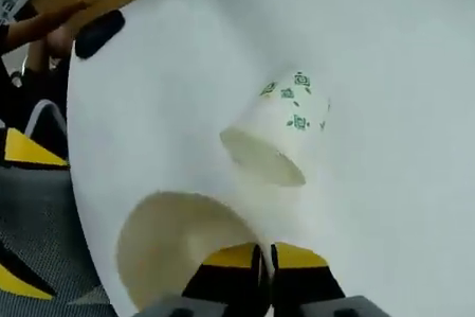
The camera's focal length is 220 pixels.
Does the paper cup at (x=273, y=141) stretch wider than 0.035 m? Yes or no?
Yes.
